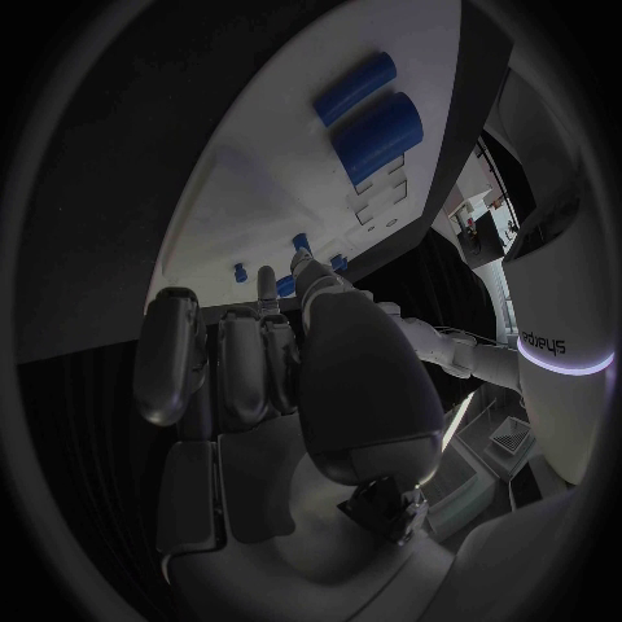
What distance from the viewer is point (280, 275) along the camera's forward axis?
29.5 cm

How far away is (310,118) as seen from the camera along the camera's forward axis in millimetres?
82

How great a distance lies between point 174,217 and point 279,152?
0.284ft

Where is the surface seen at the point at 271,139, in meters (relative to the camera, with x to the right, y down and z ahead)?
(-0.021, -0.083, 0.086)

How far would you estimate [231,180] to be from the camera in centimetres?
8.8

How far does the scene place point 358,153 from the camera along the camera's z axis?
0.090 meters

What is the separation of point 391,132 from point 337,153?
36 mm

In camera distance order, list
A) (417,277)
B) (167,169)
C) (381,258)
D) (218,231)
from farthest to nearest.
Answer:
(417,277), (381,258), (218,231), (167,169)

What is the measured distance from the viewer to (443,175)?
0.662 feet

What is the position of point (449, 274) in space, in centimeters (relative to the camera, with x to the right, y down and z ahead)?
(128.7, -26.0, 125.6)

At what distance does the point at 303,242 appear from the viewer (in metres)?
0.185

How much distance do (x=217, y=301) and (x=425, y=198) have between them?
0.409m

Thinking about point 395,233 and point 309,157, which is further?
point 395,233

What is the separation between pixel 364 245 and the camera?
1.179 ft

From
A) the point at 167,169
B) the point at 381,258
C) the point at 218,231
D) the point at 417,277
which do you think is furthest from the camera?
the point at 417,277

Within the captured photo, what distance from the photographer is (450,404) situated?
113.3 cm

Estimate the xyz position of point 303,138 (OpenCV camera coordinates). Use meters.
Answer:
(-0.002, -0.090, 0.094)

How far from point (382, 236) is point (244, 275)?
307 millimetres

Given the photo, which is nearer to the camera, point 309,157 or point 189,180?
point 189,180

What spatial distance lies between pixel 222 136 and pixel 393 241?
1.609 feet

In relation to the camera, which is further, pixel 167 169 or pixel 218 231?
pixel 218 231

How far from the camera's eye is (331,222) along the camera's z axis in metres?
0.216

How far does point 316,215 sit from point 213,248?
113mm
